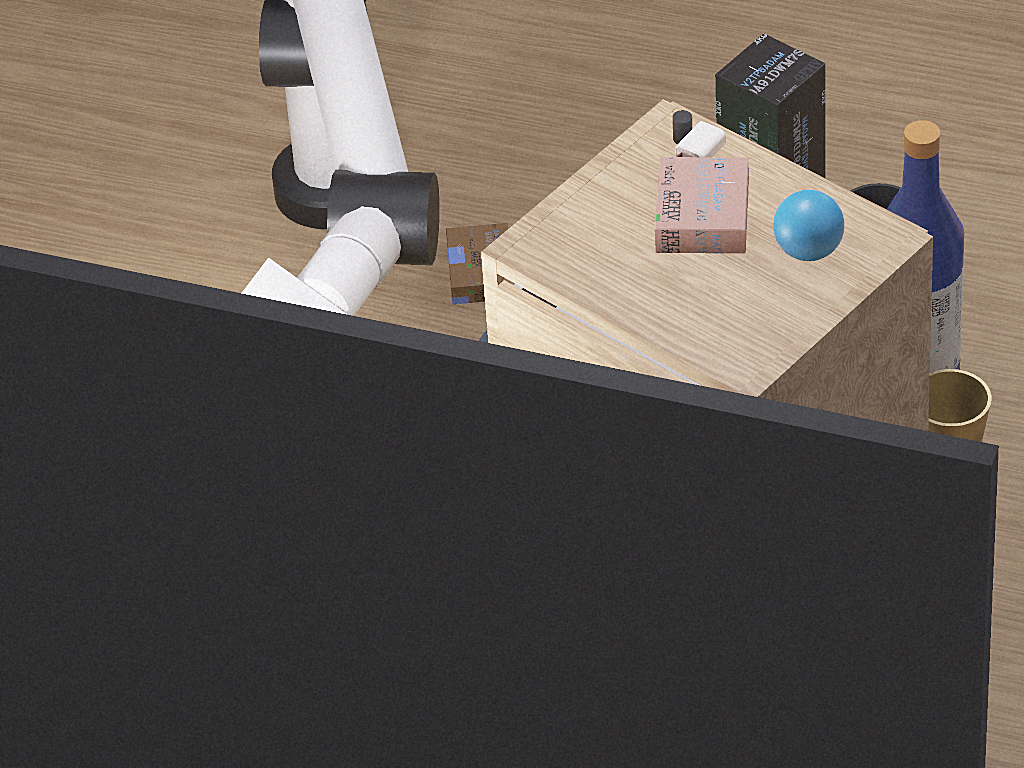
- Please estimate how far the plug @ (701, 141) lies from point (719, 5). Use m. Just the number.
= 0.71
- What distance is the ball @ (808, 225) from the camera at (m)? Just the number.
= 3.28
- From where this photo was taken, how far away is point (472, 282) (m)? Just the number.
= 3.80
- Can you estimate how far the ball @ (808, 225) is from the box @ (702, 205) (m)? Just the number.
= 0.10
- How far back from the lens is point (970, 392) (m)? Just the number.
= 3.61
